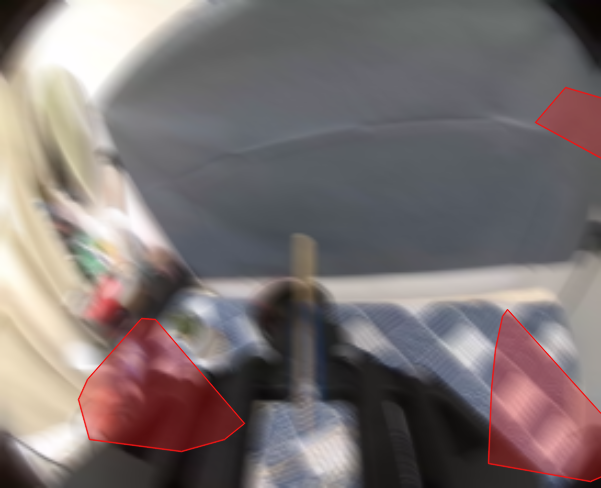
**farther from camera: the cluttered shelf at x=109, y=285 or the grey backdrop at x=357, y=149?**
The cluttered shelf

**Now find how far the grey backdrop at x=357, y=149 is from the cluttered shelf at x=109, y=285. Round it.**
78cm

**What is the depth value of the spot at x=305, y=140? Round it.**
32cm

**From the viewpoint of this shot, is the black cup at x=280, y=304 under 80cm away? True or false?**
True

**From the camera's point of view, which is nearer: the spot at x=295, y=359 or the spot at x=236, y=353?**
The spot at x=295, y=359

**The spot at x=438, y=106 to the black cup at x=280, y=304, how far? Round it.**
37cm

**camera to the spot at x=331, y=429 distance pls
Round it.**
28cm

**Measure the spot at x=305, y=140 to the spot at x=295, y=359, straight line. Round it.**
31cm

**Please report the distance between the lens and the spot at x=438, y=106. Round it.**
22cm

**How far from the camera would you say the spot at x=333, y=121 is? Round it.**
29cm

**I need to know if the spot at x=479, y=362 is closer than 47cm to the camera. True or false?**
True

